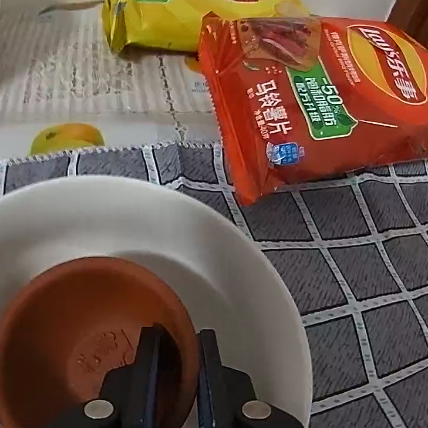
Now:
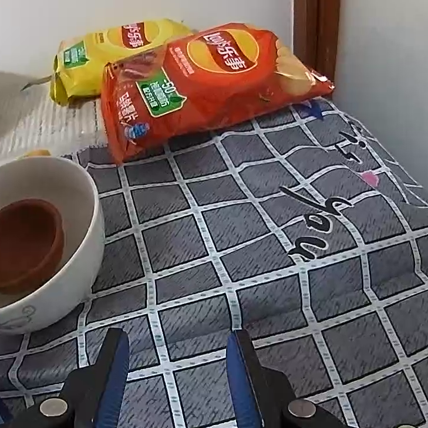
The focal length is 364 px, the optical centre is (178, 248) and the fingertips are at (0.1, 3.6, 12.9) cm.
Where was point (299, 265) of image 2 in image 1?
out of view
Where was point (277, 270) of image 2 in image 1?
out of view
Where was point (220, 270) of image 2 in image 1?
[393, 417]
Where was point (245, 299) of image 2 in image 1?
out of view
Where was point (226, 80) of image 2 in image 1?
[400, 112]
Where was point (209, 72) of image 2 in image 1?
[380, 91]
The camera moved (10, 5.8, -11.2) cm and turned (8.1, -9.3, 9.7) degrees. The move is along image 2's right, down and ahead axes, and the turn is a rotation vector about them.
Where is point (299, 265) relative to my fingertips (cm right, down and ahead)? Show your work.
Match in image 1: out of view, so can't triangulate
Depth ≈ 19.3 cm
Right of the camera ≈ 6.7 cm
Down from the camera ≈ 0.9 cm
Offset = (right, down, depth) - fingertips = (6.7, 0.9, 19.3) - (0.1, 3.6, 12.9) = (6.6, -2.7, 6.4) cm
Would closing now pinch that exact spot? no
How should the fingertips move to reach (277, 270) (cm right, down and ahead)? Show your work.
Match in image 1: out of view, so can't triangulate
Depth ≈ 19.4 cm
Right of the camera = (x - centre x) * depth / focal length = (277 - 178) * 19.4 / 364 = 5.3 cm
Down from the camera = (y - centre y) * depth / focal length = (270 - 248) * 19.4 / 364 = 1.2 cm
Offset = (right, down, depth) - fingertips = (5.3, 1.2, 19.4) - (0.1, 3.6, 12.9) = (5.2, -2.4, 6.5) cm
Would closing now pinch that exact spot? no
